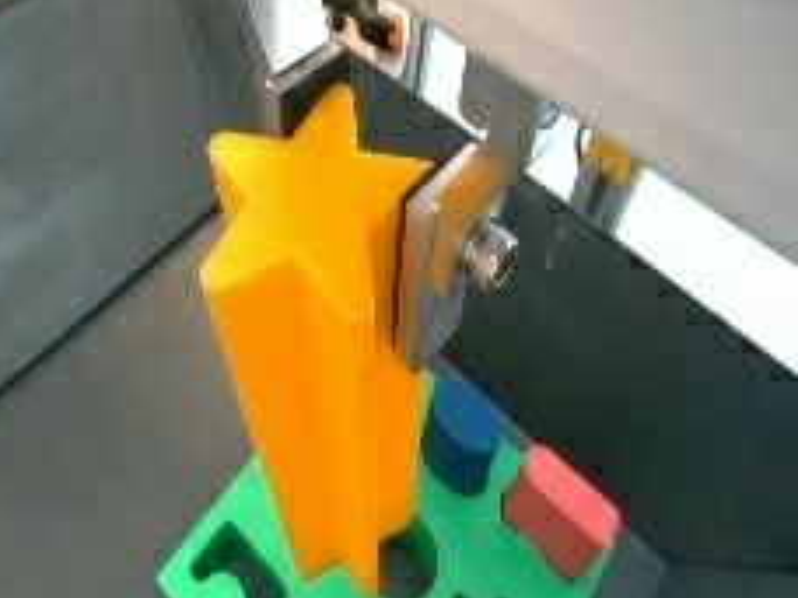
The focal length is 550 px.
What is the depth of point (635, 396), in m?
0.41
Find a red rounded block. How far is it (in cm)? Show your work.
Position in the image: (547, 505)
Edge pixels: (529, 537), (583, 483)
Apparent size = √((583 − 529)² + (537 − 483)²) = 76 px
Actual size ≈ 4.9 cm
Depth = focal length × actual size / apparent size = 550 × 4.9 / 76 = 35.5 cm
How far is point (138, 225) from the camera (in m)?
0.55
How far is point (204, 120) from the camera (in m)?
0.58
